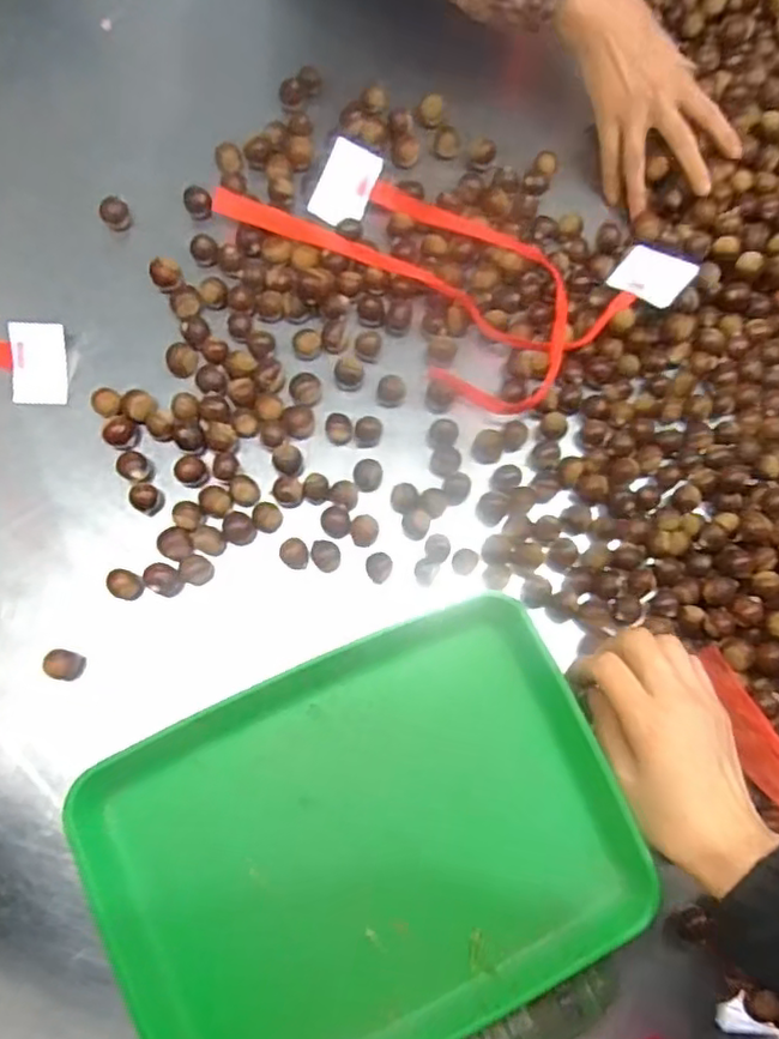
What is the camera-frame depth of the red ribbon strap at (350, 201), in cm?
60.3
